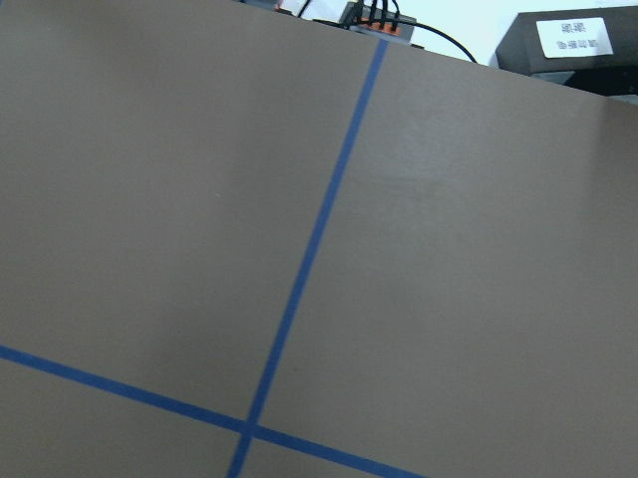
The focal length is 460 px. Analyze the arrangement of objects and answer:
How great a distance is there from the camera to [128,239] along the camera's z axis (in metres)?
0.423

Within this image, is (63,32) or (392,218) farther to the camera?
(63,32)

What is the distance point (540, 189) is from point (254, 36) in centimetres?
32.8

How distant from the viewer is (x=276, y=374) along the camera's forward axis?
39.9 cm

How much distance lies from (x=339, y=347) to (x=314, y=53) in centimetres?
29.7

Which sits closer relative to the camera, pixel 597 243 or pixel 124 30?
pixel 597 243

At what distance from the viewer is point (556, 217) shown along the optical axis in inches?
17.31

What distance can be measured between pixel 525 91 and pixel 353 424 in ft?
1.210

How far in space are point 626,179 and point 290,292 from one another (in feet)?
1.138

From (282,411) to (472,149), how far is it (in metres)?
0.304

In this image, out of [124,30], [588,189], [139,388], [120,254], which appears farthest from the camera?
[124,30]

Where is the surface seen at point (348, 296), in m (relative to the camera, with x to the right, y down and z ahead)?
(0.026, 0.053, 0.417)

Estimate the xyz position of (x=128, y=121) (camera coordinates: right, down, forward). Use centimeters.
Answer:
(-18.8, -11.3, 45.2)

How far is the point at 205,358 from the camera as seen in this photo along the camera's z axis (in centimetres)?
40.1

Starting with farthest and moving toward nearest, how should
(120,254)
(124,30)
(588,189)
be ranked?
(124,30)
(588,189)
(120,254)

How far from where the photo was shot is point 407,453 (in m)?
0.387

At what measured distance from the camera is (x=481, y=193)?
1.455 feet

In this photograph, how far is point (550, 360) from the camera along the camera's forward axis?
40.8 cm

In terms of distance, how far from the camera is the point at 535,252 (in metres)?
0.431

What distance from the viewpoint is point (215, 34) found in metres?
0.478

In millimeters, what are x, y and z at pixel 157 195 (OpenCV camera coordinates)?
(-153, -39, 434)

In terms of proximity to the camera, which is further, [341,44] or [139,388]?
[341,44]

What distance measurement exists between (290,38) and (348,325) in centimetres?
30.0
